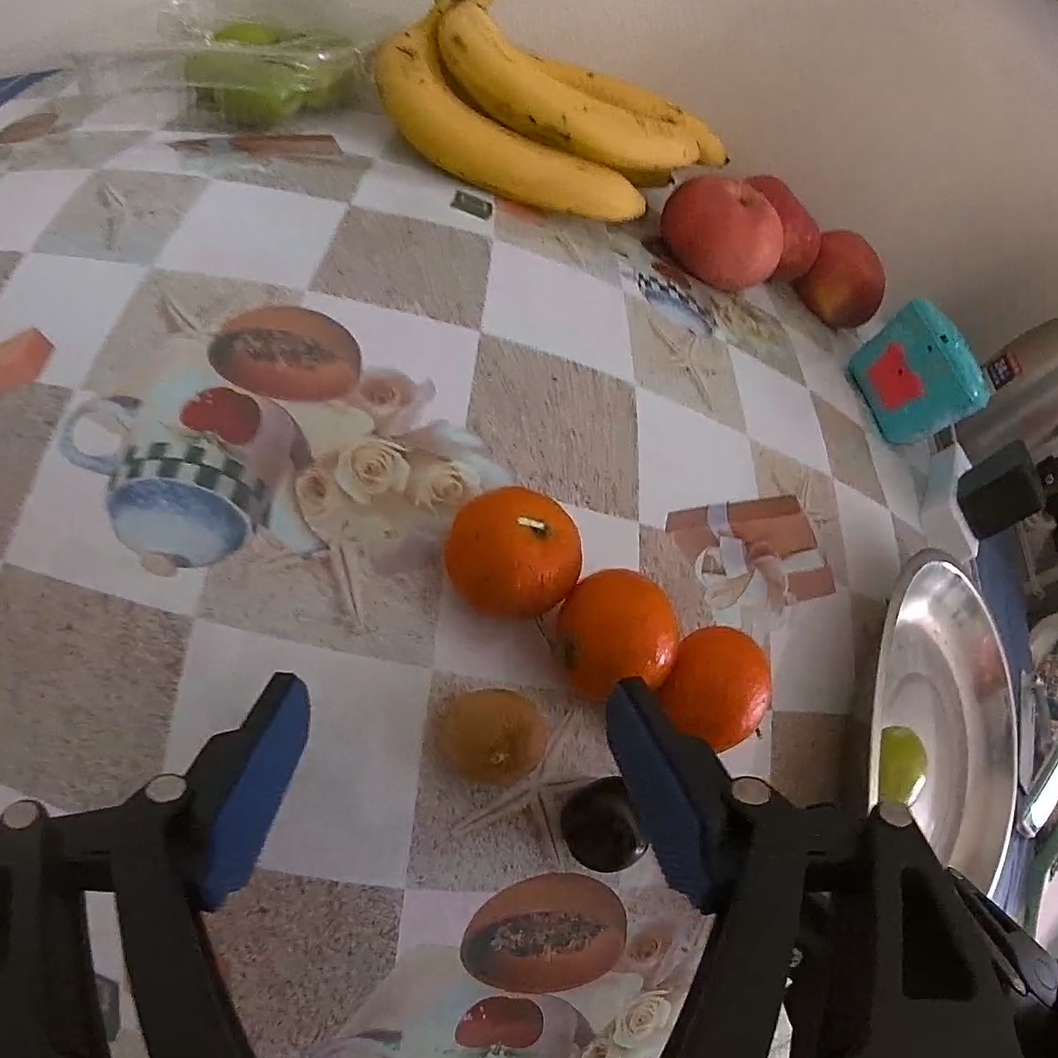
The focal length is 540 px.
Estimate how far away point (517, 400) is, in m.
0.18
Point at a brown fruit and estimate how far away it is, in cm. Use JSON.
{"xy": [494, 734], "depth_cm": 12.1}
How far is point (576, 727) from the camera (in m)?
0.15
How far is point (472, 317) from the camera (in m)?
0.19
